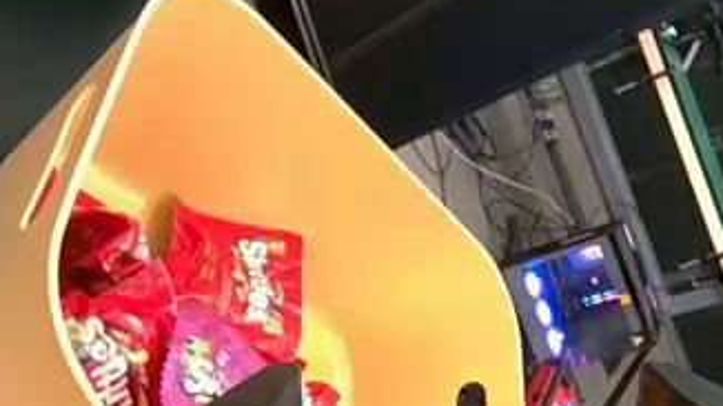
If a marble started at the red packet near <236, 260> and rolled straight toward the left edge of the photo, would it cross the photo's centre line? No
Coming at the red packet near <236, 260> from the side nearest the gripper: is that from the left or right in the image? Right
